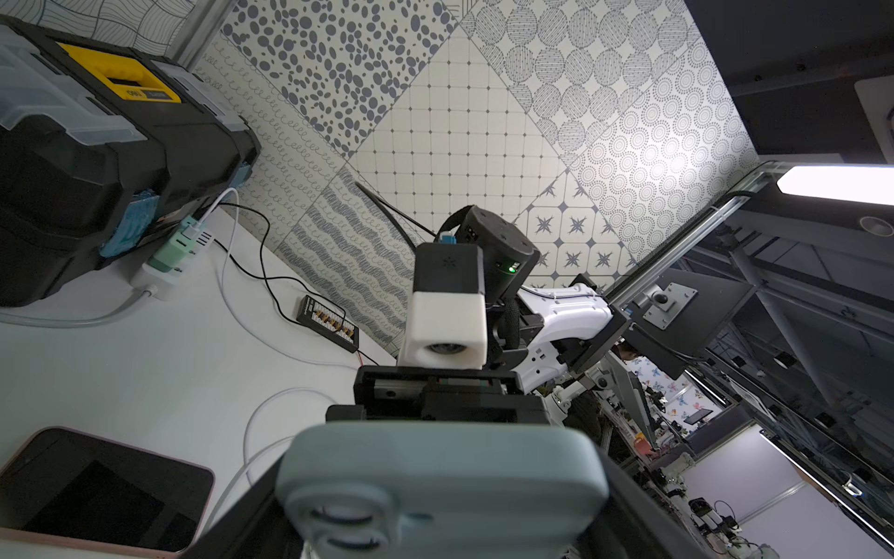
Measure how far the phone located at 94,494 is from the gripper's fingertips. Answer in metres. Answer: Right now, the phone located at 94,494 is 0.360 m from the gripper tips.
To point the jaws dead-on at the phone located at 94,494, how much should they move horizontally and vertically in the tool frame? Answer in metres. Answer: The in-plane displacement from the gripper axis to the phone located at 94,494 amounts to 0.293 m to the left and 0.188 m down.
